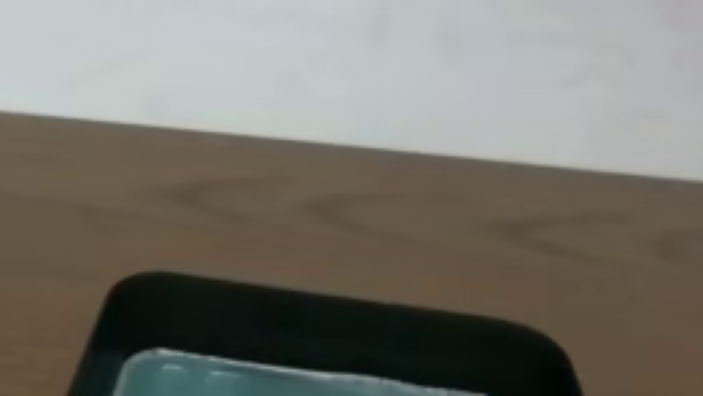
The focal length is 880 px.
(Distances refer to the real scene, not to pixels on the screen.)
Query: Compute the norm of the vector from the spot at column 259, row 76 to the spot at column 440, row 144. No need to be exact.
Result: Estimated: 13 cm.
Query: Compute the norm of the vector from the spot at column 424, row 238 to the spot at column 575, row 249. No need to be exact.
Result: Estimated: 9 cm.
Query: Compute the norm of the vector from the spot at column 20, row 278 to the spot at column 168, row 1. No need to be exact.
Result: Estimated: 23 cm.
